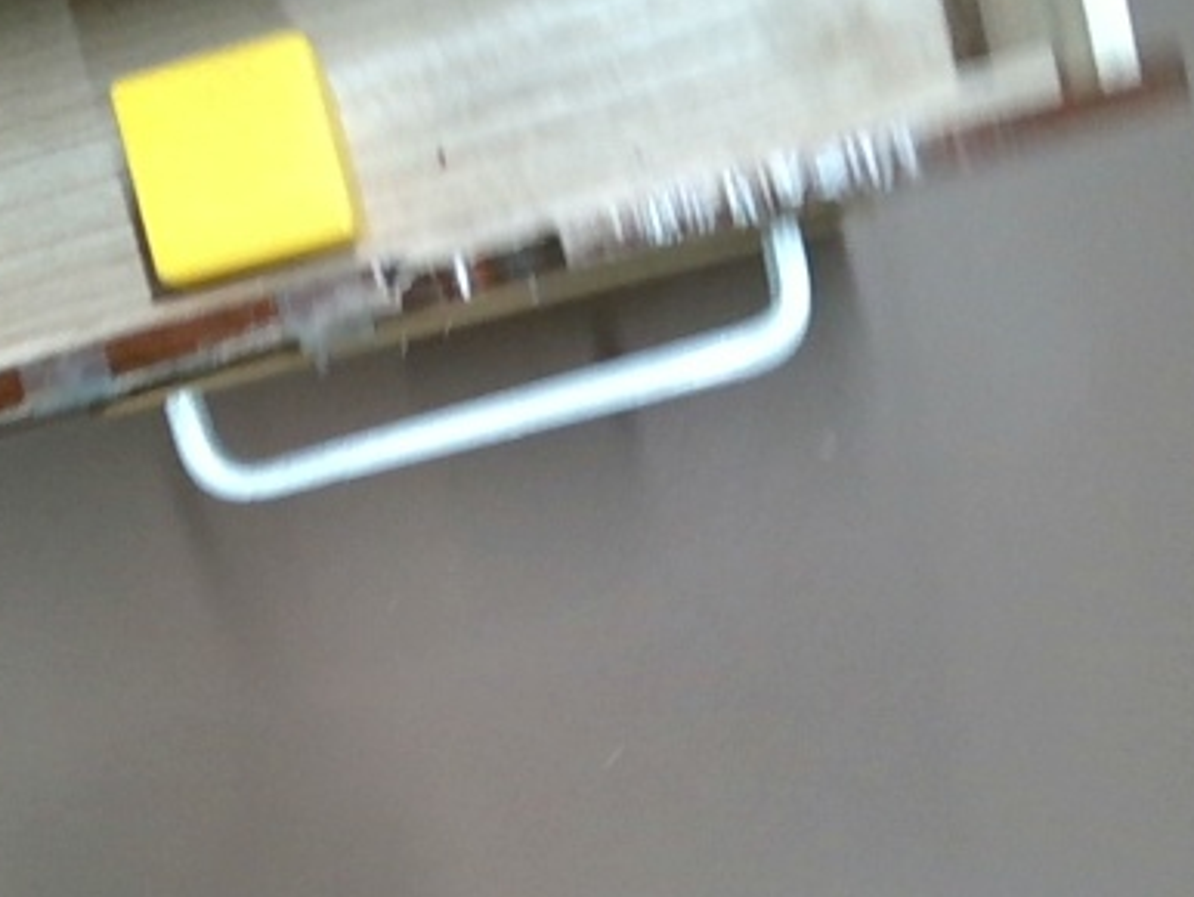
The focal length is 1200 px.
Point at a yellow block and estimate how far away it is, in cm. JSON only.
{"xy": [233, 131], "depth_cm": 28.2}
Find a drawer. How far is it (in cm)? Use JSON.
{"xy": [623, 23], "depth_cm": 32.1}
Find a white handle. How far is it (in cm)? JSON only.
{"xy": [719, 357], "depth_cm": 28.6}
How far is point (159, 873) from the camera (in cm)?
47.3
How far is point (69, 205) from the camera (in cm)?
33.3
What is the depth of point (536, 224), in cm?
26.5
